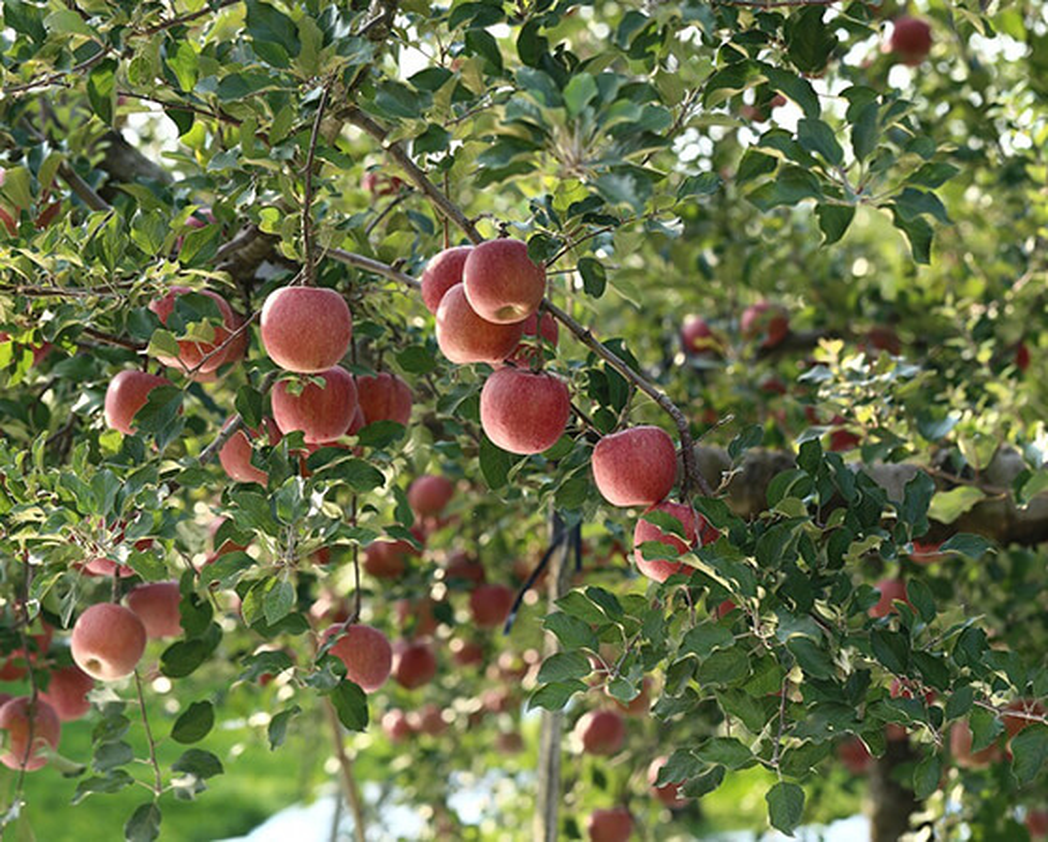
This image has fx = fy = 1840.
Is the spot at pixel x=569, y=137 or is the ripe red apple at pixel x=305, y=328 the farther one from the camera? the ripe red apple at pixel x=305, y=328
What is the true 3D distance from the ripe red apple at pixel x=305, y=328 to the spot at pixel x=569, y=137? 0.38 m
Give me the range from the camera to the spot at pixel x=300, y=300. 1.65 m
What distance is the spot at pixel x=843, y=667 from the camera at? 1.55 m
Length of the straight line joining the spot at pixel x=843, y=667 and the spot at pixel x=300, y=300? 0.57 m
What depth would a depth sensor at the camera report for the spot at pixel x=296, y=536? 1.60 m
